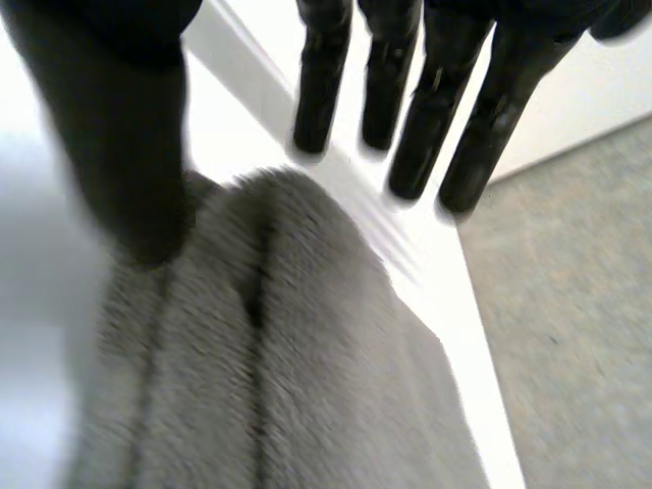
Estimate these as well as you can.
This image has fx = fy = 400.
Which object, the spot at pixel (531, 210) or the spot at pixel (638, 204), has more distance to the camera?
The spot at pixel (531, 210) is more distant.
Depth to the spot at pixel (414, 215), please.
Maybe 620 mm.
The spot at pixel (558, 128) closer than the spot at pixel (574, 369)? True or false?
False.
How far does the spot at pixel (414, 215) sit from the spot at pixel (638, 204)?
Close to 384 mm.
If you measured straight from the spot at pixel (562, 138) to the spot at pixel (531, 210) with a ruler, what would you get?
I'd say 148 mm.
